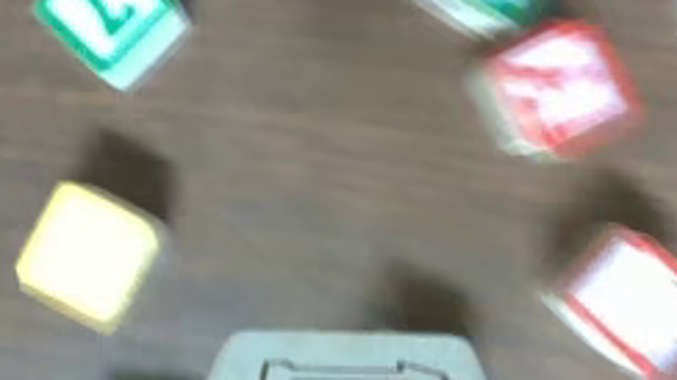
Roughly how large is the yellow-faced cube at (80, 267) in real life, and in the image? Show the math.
Physical size ≈ 3.4 cm
Opposite edges: (59, 306), (118, 200)
Size in pixels = sqrt((118 - 59)^2 + (306 - 200)^2) = 121 px
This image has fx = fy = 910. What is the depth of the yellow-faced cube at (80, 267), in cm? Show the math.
Distance = focal length * physical size / size in pixels = 910 * 3.4 / 121 = 25.6 cm
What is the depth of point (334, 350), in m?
0.096
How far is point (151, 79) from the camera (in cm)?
28.5
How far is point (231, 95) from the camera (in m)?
0.286
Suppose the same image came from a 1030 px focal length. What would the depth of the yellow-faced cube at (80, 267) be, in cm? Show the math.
Distance = focal length * physical size / size in pixels = 1030 * 3.4 / 121 = 28.9 cm
